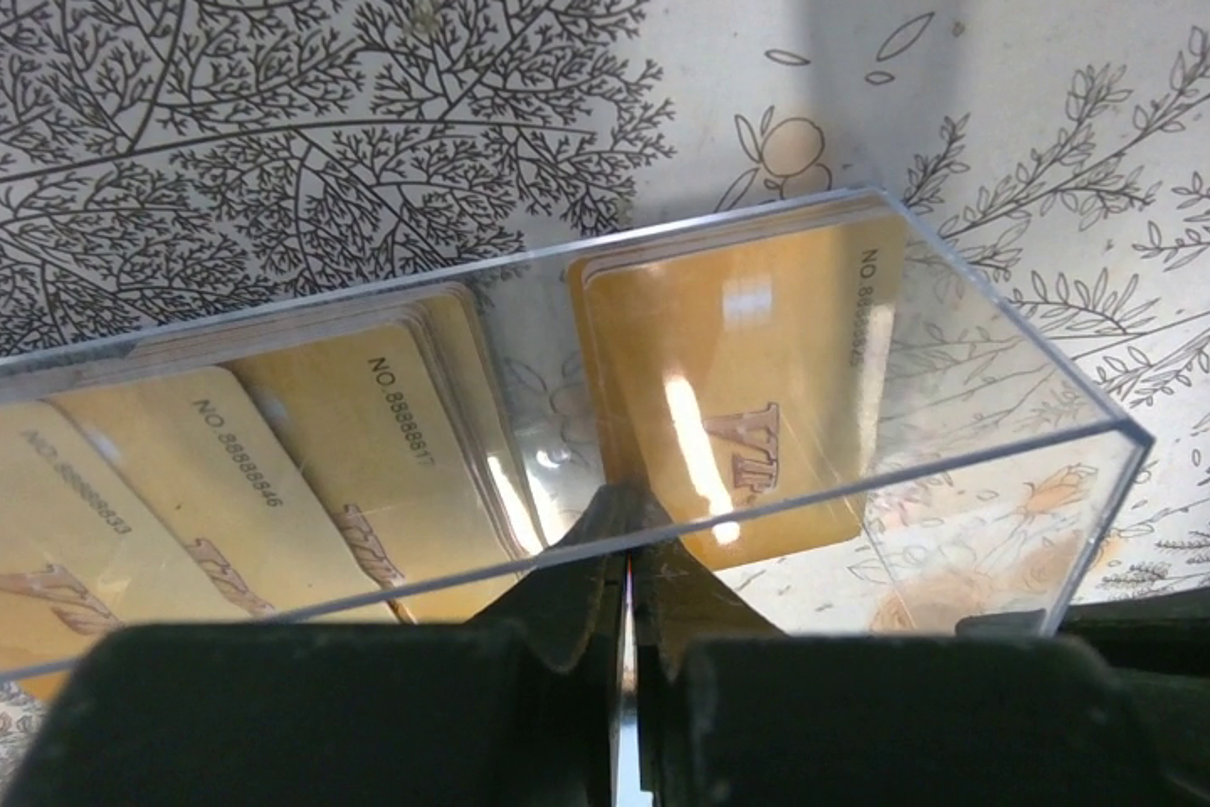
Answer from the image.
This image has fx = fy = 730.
Give me the depth of the gold credit card @ (182, 436).
Answer: 0.120 metres
Sanity check: how long is the gold credit card @ (182, 436) really?
Answer: 0.052 metres
